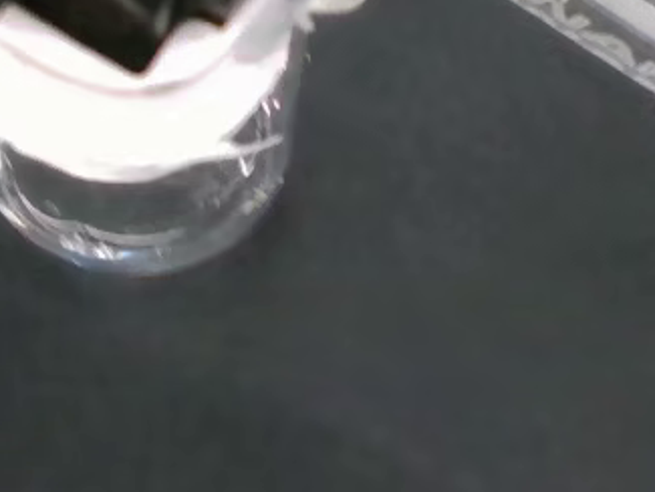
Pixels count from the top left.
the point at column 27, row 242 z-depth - 25.2 centimetres
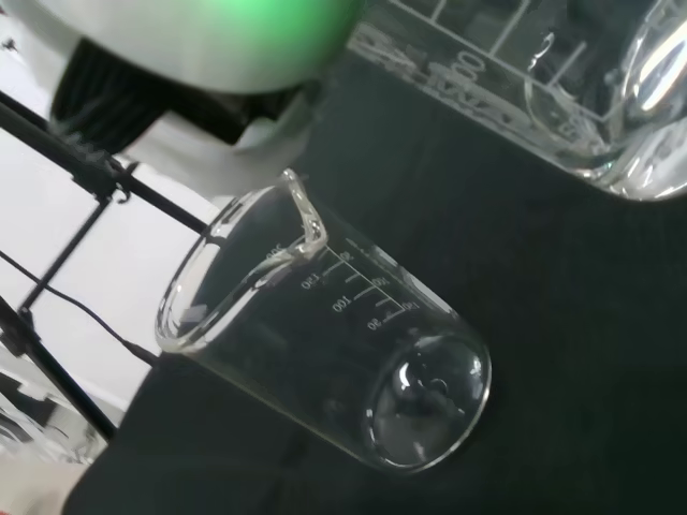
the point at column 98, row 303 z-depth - 129.3 centimetres
